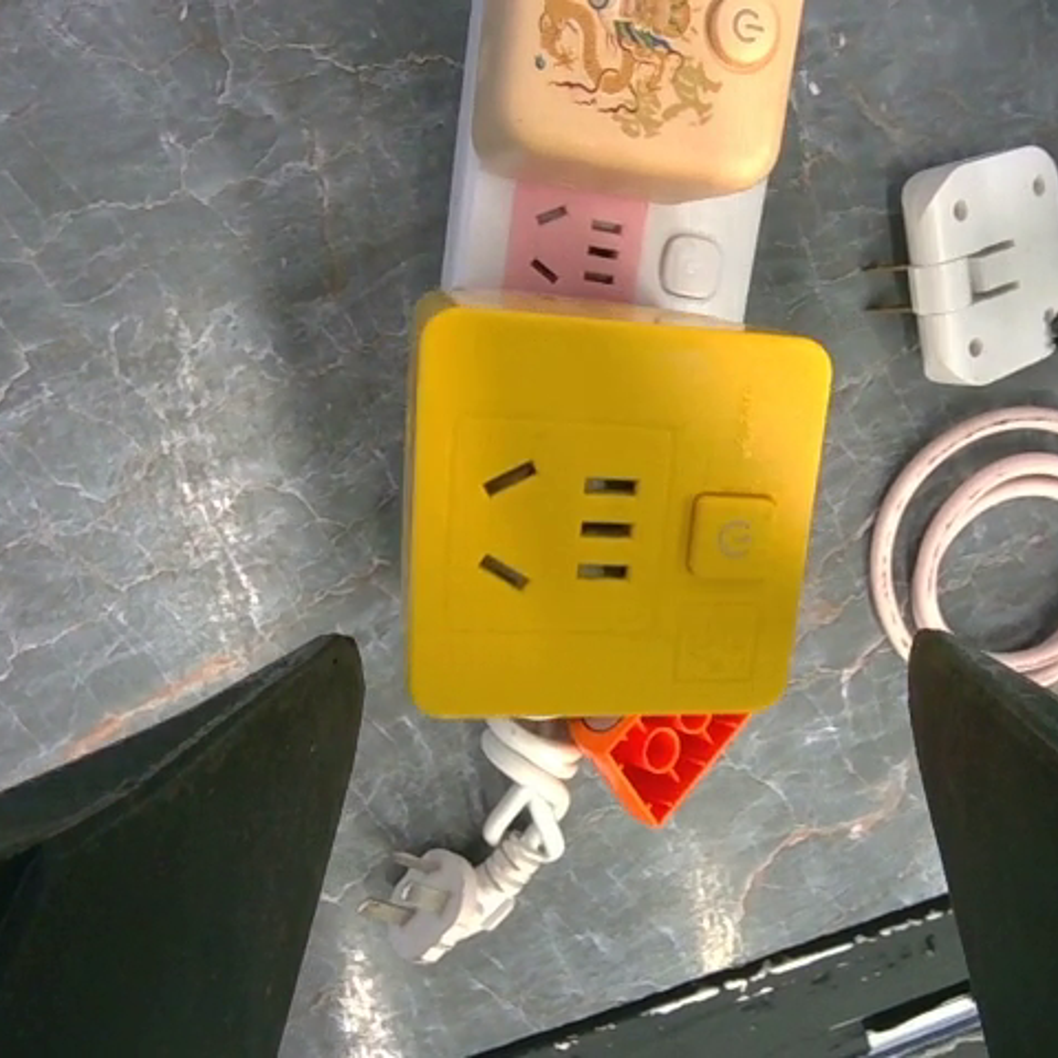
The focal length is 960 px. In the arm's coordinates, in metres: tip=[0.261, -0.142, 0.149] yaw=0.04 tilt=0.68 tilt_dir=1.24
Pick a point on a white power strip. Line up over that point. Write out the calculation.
White power strip: pixel (702, 232)
Spot straight below the gripper: (630, 650)
Error right in the picture ~ 0.051 m
Error up in the picture ~ 0.068 m
Picture right, in the arm's axes = (cos(yaw), sin(yaw)) = (cos(0.04), sin(0.04)) = (0.999, 0.040)
Picture up, in the arm's axes = (-sin(yaw), cos(yaw)) = (-0.040, 0.999)
Move = error right * picture right + error up * picture up = 0.051 * (0.999, 0.040) + 0.068 * (-0.040, 0.999) = (0.048, 0.070) m
New position = tip + move = (0.261, -0.142) + (0.048, 0.070) = (0.309, -0.072) m
Distance to move = sqrt(0.048**2 + 0.070**2) = 0.085 m
Lined up before the move (within 0.02 m)? 0.085 >= 0.02, so no
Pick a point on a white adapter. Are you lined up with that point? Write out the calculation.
White adapter: pixel (988, 243)
Spot straight below the gripper: (630, 650)
Error right in the picture ~ 0.143 m
Error up in the picture ~ 0.066 m
Picture right, in the arm's axes = (cos(yaw), sin(yaw)) = (cos(0.04), sin(0.04)) = (0.999, 0.040)
Picture up, in the arm's axes = (-sin(yaw), cos(yaw)) = (-0.040, 0.999)
Move = error right * picture right + error up * picture up = 0.143 * (0.999, 0.040) + 0.066 * (-0.040, 0.999) = (0.140, 0.072) m
New position = tip + move = (0.261, -0.142) + (0.140, 0.072) = (0.401, -0.070) m
Distance to move = sqrt(0.140**2 + 0.072**2) = 0.157 m
Lined up (within 0.02 m)? 0.157 >= 0.02, so no
